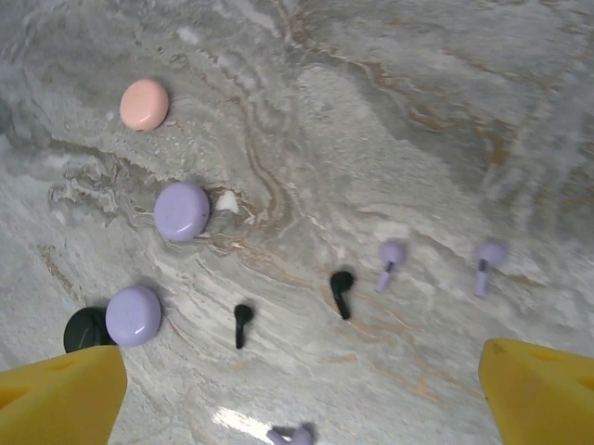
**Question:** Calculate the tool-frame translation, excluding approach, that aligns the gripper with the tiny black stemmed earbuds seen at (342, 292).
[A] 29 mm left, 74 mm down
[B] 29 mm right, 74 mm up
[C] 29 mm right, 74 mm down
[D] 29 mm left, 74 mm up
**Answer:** C

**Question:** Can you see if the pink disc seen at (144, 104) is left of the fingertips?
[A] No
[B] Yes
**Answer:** B

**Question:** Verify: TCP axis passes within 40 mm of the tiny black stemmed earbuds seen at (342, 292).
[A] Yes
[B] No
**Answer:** B

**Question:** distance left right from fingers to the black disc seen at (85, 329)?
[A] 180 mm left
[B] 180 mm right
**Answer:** A

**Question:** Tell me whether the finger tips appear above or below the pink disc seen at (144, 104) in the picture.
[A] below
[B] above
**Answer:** A

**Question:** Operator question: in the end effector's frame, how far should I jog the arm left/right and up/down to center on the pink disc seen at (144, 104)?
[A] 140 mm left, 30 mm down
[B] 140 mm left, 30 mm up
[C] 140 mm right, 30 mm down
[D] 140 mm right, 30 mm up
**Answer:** B

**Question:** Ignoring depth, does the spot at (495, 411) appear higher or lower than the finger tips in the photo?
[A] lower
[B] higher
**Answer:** A

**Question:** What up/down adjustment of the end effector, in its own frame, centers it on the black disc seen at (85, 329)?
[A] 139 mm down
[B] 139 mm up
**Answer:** A

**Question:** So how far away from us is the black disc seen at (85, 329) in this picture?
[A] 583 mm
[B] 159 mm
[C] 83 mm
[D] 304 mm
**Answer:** D

